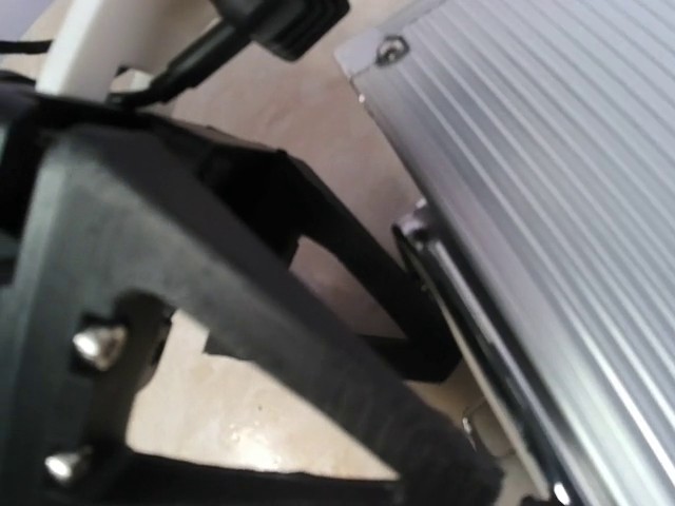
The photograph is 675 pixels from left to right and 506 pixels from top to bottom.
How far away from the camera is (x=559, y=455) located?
0.086 metres

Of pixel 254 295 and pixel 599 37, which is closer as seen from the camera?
pixel 254 295

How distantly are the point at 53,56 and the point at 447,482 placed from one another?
0.335 ft

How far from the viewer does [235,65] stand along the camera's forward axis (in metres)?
0.276

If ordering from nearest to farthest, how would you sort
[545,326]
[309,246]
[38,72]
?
[545,326] < [309,246] < [38,72]

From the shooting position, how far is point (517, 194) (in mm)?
109

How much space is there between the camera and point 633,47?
10.8 cm

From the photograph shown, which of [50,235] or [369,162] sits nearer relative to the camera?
[50,235]

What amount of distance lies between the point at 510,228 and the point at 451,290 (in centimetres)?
1.8

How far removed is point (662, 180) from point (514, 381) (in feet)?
0.161

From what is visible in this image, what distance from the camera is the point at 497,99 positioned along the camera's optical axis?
120 millimetres

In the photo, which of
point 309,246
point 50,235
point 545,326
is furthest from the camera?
point 309,246

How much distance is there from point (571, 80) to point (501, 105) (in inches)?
0.67

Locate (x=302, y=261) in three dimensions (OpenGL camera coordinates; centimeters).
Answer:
(-1.1, -0.3, -20.6)

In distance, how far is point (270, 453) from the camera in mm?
180

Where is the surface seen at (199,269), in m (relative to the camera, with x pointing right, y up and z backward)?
(-0.016, -0.002, -0.064)

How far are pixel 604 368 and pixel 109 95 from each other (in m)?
0.112

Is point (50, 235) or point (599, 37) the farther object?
point (599, 37)

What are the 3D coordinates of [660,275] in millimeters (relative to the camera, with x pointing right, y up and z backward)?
(60, -4, -89)

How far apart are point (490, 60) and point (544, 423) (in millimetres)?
85

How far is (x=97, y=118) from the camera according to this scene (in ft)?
0.321

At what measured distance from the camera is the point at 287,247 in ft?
0.522

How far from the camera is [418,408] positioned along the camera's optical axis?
7.4 centimetres
